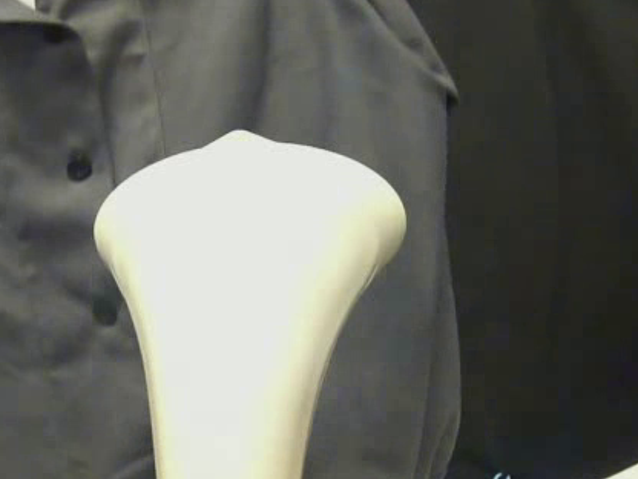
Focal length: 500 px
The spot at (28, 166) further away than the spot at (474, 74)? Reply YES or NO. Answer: NO
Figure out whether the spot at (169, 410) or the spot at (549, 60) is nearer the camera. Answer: The spot at (169, 410)
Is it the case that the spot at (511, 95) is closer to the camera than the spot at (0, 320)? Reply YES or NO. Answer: NO
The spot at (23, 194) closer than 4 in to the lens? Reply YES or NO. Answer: NO
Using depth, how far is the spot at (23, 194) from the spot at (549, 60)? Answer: 44.7 in
